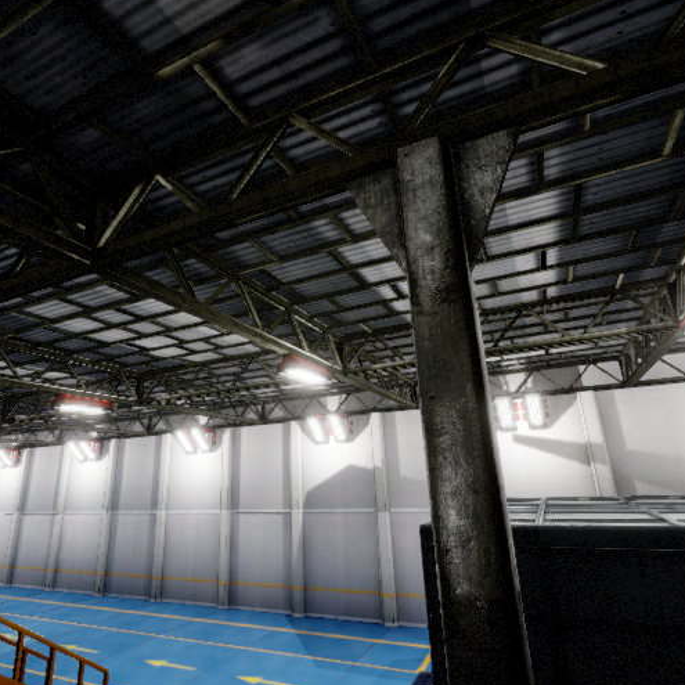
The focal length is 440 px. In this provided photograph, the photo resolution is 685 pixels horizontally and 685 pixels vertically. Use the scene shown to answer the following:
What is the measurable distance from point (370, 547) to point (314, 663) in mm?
5030

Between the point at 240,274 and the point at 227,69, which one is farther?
the point at 240,274

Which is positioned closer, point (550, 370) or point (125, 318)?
point (125, 318)

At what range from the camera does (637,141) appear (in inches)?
216

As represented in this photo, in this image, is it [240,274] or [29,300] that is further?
[29,300]

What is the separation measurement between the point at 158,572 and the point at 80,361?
45.2ft

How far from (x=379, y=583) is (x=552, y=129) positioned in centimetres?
1725

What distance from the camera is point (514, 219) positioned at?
23.1ft

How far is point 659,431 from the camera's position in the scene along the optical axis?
15.2 meters

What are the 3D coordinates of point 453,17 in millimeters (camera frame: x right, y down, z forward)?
(951, -2815, 3824)

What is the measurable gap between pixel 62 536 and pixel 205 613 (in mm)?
11827

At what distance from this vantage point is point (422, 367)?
10.3 ft

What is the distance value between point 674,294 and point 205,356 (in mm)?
12051

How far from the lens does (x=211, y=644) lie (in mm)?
15607

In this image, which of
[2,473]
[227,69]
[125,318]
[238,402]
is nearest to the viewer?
[227,69]

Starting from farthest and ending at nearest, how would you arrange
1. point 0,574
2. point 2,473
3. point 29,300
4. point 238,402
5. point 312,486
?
point 2,473 > point 0,574 > point 238,402 > point 312,486 > point 29,300

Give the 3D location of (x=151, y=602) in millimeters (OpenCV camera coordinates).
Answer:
(-9269, 12575, 21305)

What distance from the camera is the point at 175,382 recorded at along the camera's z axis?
16.6 meters

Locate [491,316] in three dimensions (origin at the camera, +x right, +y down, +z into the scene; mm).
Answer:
(3614, -642, 10885)

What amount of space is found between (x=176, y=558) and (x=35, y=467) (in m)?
13.1

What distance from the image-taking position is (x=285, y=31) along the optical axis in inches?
151

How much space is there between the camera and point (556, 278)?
9346 mm

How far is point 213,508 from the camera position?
2154 centimetres
